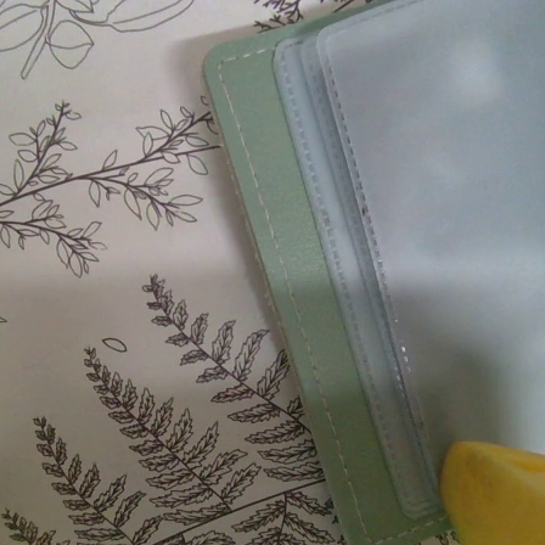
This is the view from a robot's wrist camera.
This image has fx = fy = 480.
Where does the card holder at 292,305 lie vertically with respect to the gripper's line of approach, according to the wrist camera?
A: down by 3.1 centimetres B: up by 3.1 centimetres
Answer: B: up by 3.1 centimetres
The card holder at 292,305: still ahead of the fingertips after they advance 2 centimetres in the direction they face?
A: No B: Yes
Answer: A: No
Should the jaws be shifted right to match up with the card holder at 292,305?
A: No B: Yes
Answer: B: Yes
